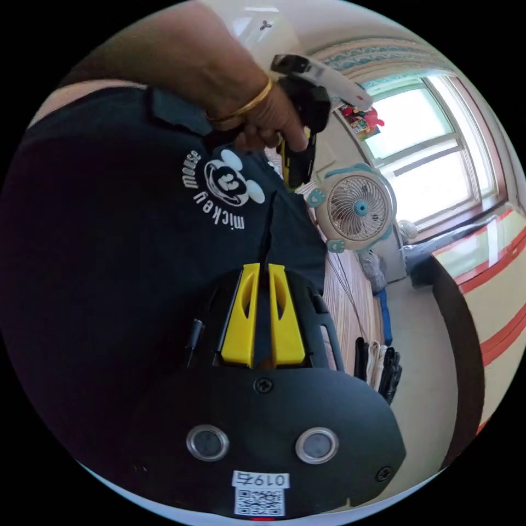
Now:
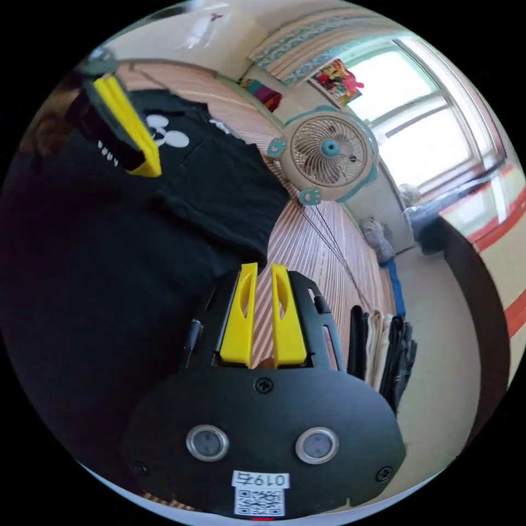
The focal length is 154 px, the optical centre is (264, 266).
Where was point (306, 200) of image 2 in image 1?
[332, 249]
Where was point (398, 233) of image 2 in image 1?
[392, 265]
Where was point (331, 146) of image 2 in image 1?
[362, 207]
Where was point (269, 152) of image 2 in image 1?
[310, 201]
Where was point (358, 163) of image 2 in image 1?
[379, 221]
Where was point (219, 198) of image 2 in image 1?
[294, 262]
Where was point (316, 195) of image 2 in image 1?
[341, 246]
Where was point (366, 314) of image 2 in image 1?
[367, 344]
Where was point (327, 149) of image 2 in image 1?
[358, 209]
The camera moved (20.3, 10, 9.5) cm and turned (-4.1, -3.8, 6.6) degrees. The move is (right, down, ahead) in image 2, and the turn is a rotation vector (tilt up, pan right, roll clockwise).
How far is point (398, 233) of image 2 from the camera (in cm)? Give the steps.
Same point in image 1: (392, 265)
Lens distortion: too large to triangulate
Depth ≈ 183.2 cm
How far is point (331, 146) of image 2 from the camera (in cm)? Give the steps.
Same point in image 1: (362, 207)
Lens distortion: too large to triangulate
Depth ≈ 48.3 cm
